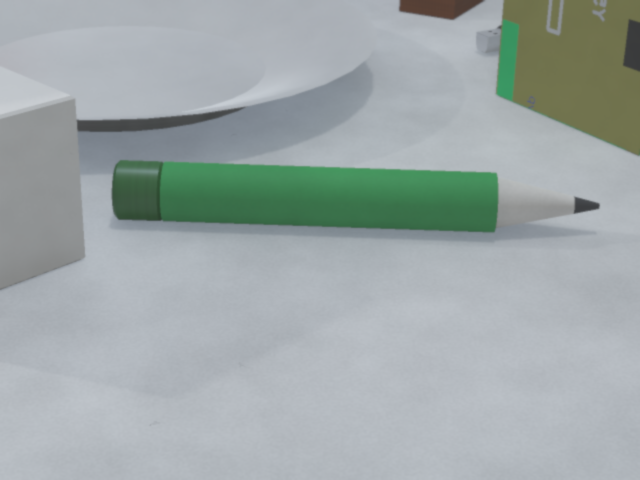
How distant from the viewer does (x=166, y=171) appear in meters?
0.379

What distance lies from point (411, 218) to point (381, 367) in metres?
0.074

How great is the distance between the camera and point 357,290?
0.351 meters

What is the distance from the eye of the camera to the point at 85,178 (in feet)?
1.366

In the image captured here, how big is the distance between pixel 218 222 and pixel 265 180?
0.065 ft

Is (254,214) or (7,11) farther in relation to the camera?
(7,11)

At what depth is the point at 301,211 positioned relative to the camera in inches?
14.86

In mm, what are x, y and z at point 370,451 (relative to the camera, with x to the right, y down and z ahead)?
(11, 46, 283)

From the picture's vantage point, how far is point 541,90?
0.475 m

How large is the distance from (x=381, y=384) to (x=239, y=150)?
15.4cm

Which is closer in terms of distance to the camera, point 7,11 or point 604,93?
point 604,93

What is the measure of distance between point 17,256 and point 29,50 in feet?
0.649

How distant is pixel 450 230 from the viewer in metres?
0.382

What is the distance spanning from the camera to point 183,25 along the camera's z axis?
0.556m

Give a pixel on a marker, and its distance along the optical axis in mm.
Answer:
(331, 197), 376 mm

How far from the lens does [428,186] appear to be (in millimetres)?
376

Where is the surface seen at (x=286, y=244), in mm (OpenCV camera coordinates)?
(-10, 1, 376)

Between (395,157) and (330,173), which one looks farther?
(395,157)
